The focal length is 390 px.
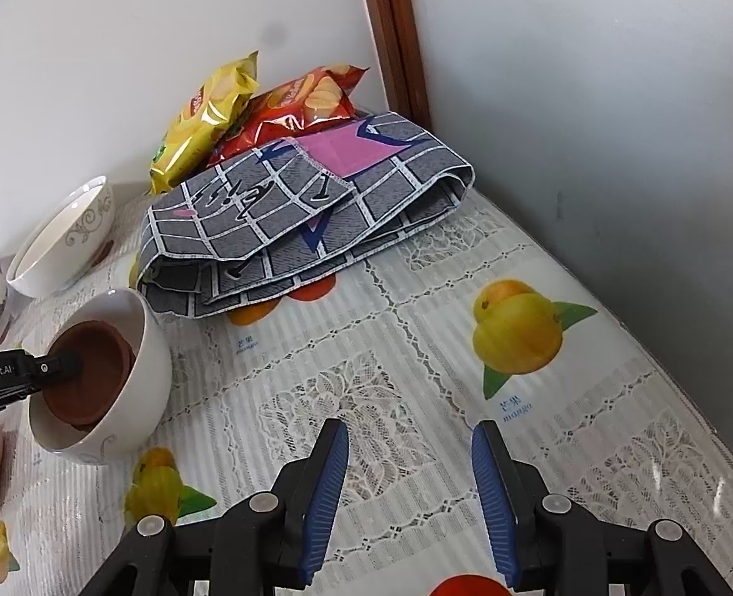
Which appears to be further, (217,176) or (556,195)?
(556,195)

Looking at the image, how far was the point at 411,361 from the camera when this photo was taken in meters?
0.21

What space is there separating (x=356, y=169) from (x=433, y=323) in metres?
0.15

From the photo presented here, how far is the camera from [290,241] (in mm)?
275

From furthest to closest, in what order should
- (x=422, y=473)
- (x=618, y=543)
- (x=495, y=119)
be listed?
1. (x=495, y=119)
2. (x=422, y=473)
3. (x=618, y=543)

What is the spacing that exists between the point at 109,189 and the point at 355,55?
402 millimetres

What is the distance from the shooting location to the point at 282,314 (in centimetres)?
25.7

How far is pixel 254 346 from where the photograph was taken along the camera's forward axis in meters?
0.24

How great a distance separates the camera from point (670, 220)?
239mm

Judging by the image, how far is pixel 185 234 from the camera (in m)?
0.27

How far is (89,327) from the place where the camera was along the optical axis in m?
0.21

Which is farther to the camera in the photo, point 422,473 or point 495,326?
point 495,326

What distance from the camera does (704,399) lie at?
0.821 feet

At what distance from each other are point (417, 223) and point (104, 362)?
23.4 centimetres

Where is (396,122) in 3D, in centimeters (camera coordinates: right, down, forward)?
(2.4, -16.1, 32.9)

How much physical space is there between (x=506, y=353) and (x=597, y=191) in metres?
0.23

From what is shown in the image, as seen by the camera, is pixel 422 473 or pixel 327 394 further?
pixel 327 394

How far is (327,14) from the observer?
45.9cm

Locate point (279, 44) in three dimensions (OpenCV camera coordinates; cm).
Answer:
(-13.8, -37.3, 46.9)

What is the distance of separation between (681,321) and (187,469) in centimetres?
40.5

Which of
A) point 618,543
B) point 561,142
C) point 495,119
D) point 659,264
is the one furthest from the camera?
point 495,119

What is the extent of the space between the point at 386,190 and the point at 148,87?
0.44 metres

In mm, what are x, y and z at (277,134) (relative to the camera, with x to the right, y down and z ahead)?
(-101, -180, 391)
